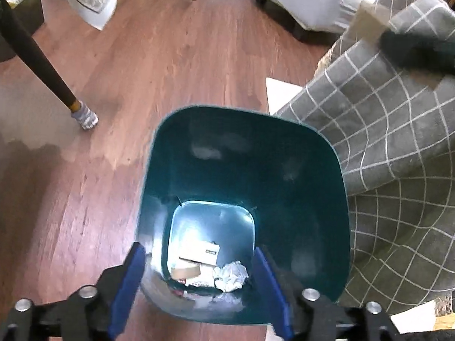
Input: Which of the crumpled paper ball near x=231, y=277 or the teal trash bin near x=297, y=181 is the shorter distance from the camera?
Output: teal trash bin
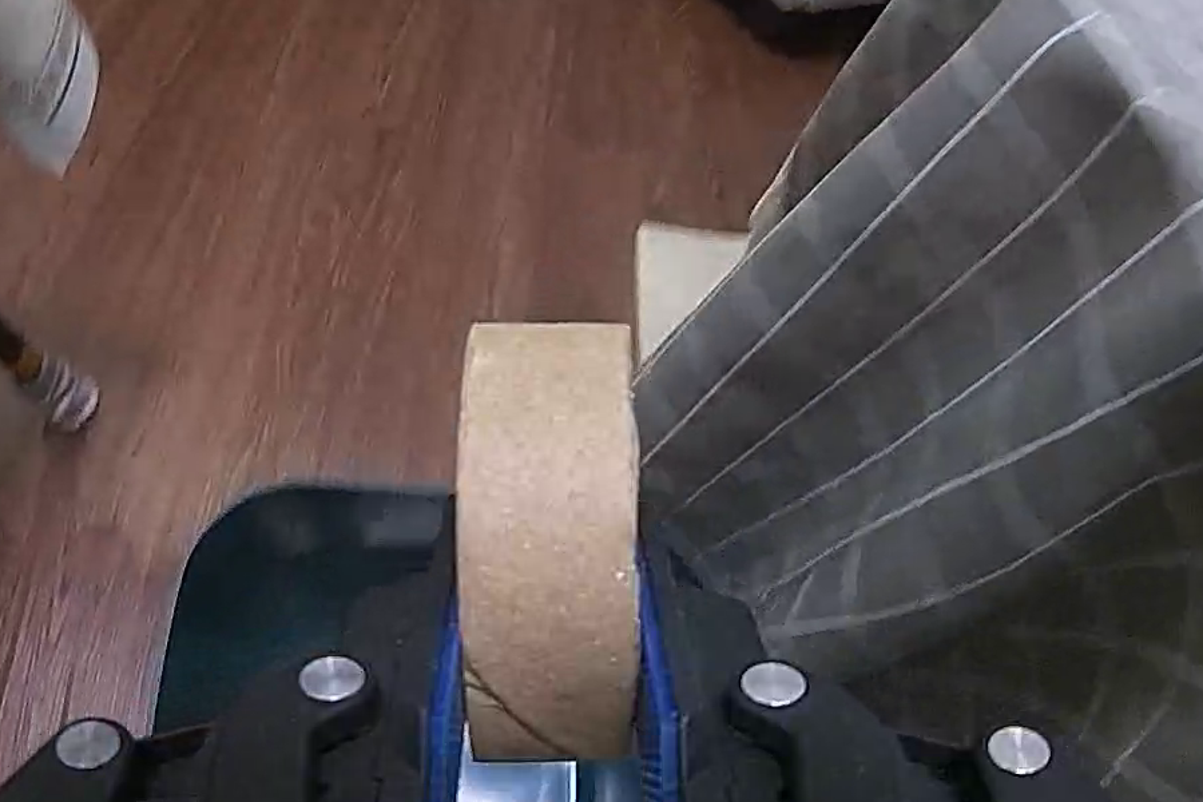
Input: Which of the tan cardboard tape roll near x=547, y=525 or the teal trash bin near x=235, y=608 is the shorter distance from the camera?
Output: tan cardboard tape roll
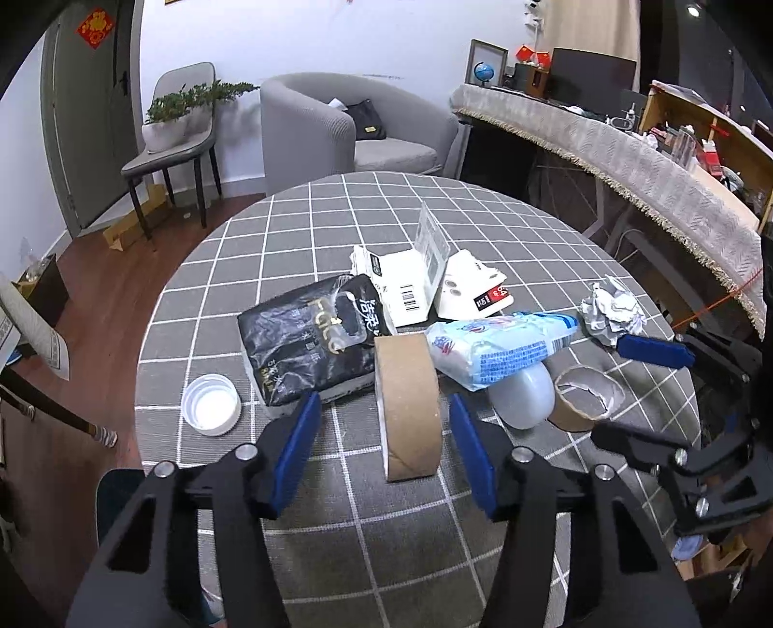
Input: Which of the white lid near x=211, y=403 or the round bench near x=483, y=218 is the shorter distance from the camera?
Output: white lid
